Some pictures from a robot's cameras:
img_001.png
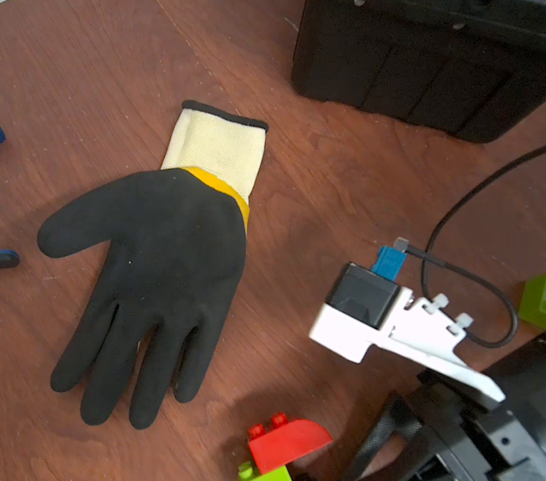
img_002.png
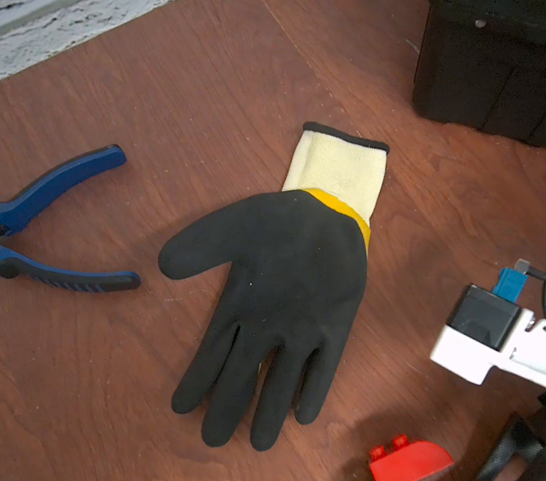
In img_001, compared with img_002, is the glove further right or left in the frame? Left.
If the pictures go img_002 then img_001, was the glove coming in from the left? No.
